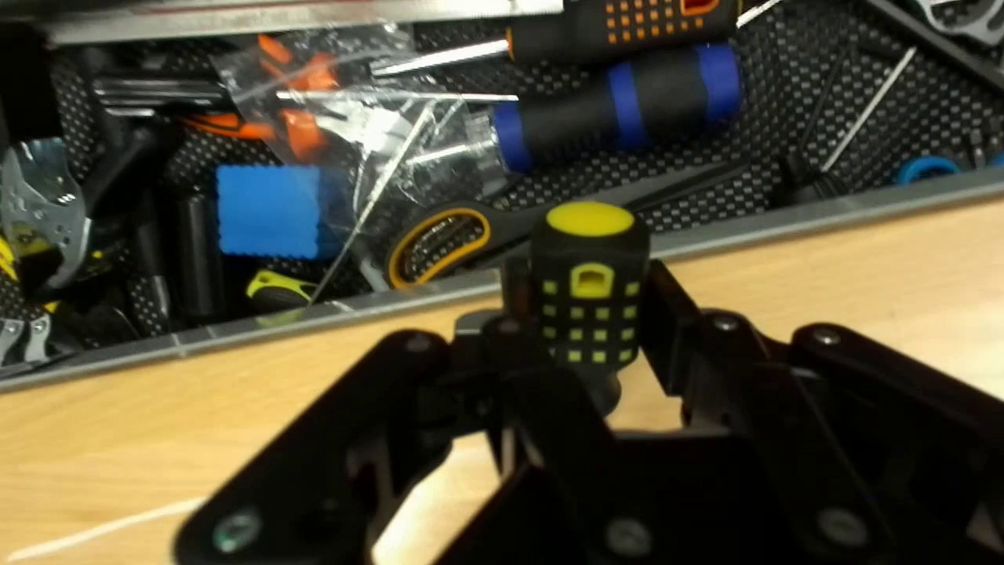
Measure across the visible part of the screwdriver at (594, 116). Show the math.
Actual size ≈ 13.7 cm
Endpoints: (473, 156), (738, 69)
Size in the image = √((738 − 473)² + (156 − 69)²) = 279 px
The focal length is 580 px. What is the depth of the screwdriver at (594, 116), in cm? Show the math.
Depth = focal length × actual size / size in the image = 580 × 13.7 / 279 = 28.5 cm
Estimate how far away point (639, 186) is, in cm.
31.1
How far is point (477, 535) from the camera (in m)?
0.075
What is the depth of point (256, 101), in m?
0.320
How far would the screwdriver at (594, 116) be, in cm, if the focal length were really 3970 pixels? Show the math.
Depth = focal length × actual size / size in the image = 3970 × 13.7 / 279 = 194.9 cm
